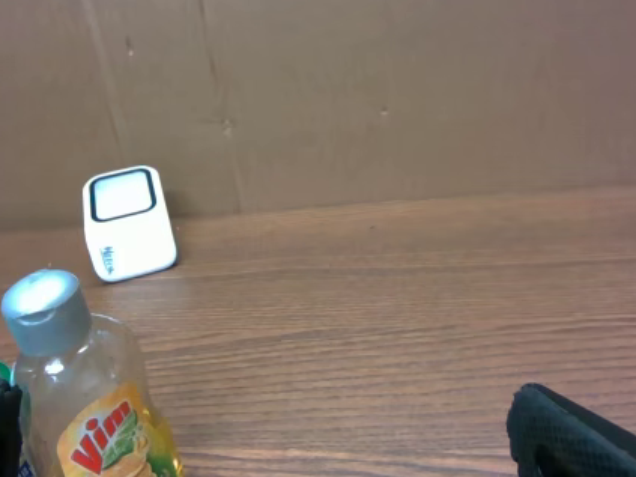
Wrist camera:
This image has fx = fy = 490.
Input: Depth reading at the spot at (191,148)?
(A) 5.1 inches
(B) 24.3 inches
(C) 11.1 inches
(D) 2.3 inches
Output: B
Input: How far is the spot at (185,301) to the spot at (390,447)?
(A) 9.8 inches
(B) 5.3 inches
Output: A
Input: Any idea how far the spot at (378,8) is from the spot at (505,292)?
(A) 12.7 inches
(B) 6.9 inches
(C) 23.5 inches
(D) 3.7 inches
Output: A
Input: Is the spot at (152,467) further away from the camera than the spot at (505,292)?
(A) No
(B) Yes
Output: A
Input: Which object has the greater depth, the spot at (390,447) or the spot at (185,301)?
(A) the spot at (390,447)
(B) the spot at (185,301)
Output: B
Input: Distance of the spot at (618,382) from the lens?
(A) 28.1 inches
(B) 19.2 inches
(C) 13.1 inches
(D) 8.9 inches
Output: C
